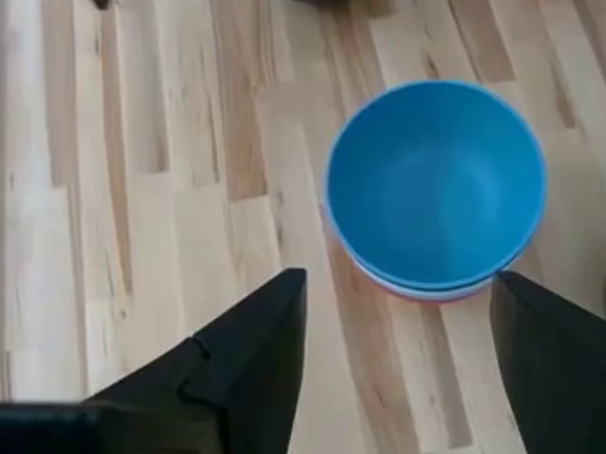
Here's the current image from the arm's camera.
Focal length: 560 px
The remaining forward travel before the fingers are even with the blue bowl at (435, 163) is 328 millimetres.
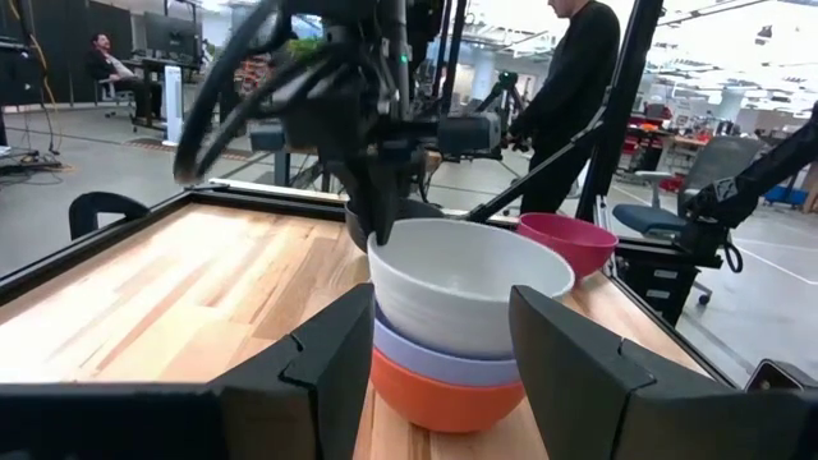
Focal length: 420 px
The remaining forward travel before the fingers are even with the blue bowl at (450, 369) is 112 millimetres.
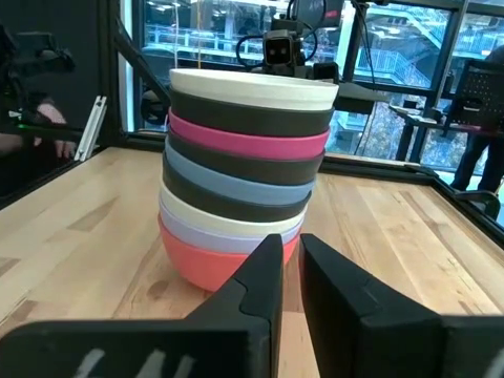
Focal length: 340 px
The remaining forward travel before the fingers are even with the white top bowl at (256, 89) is 156 millimetres.
